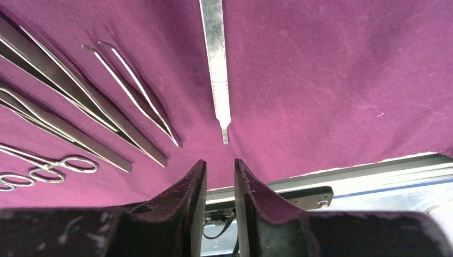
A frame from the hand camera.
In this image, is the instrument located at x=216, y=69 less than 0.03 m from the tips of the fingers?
no
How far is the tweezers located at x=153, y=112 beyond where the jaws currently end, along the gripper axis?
The tweezers located at x=153, y=112: 2.2 cm.
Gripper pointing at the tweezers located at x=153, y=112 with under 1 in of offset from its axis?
no
